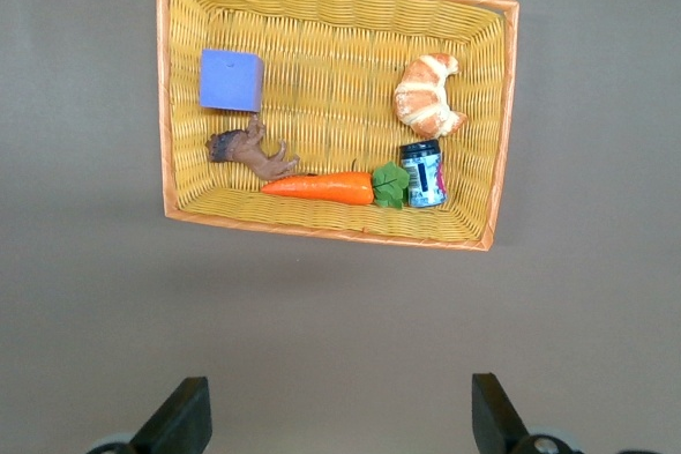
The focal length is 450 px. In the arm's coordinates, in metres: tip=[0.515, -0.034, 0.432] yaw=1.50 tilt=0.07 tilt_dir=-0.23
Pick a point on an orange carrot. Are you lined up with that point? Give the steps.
Orange carrot: at (350, 187)
Going straight down, the gripper lands at: (363, 206)
Error right in the picture ≈ -0.017 m
Error up in the picture ≈ 0.025 m
Picture right, in the arm's axes = (cos(yaw), sin(yaw)) = (cos(1.50), sin(1.50)) = (0.071, 0.997)
Picture up, in the arm's axes = (-sin(yaw), cos(yaw)) = (-0.997, 0.071)
Move = error right × picture right + error up × picture up = -0.017 × (0.071, 0.997) + 0.025 × (-0.997, 0.071) = (-0.026, -0.015) m
Goal = tip + move = (0.515, -0.034) + (-0.026, -0.015) = (0.489, -0.049) m
Length of the move = √((-0.026)² + (-0.015)²) = 0.030 m
Lined up (within 0.02 m)? 0.030 ≥ 0.02, so no
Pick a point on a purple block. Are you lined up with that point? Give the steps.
Purple block: at (232, 75)
Going straight down, the gripper lands at: (363, 206)
Error right in the picture ≈ -0.142 m
Error up in the picture ≈ 0.154 m
Picture right, in the arm's axes = (cos(yaw), sin(yaw)) = (cos(1.50), sin(1.50)) = (0.071, 0.997)
Picture up, in the arm's axes = (-sin(yaw), cos(yaw)) = (-0.997, 0.071)
Move = error right × picture right + error up × picture up = -0.142 × (0.071, 0.997) + 0.154 × (-0.997, 0.071) = (-0.164, -0.131) m
Goal = tip + move = (0.515, -0.034) + (-0.164, -0.131) = (0.351, -0.165) m
Length of the move = √((-0.164)² + (-0.131)²) = 0.210 m
Lined up (within 0.02 m)? 0.210 ≥ 0.02, so no
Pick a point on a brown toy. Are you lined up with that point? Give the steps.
Brown toy: at (239, 147)
Going straight down, the gripper lands at: (363, 206)
Error right in the picture ≈ -0.149 m
Error up in the picture ≈ 0.076 m
Picture right, in the arm's axes = (cos(yaw), sin(yaw)) = (cos(1.50), sin(1.50)) = (0.071, 0.997)
Picture up, in the arm's axes = (-sin(yaw), cos(yaw)) = (-0.997, 0.071)
Move = error right × picture right + error up × picture up = -0.149 × (0.071, 0.997) + 0.076 × (-0.997, 0.071) = (-0.086, -0.143) m
Goal = tip + move = (0.515, -0.034) + (-0.086, -0.143) = (0.429, -0.177) m
Length of the move = √((-0.086)² + (-0.143)²) = 0.167 m
Lined up (within 0.02 m)? 0.167 ≥ 0.02, so no
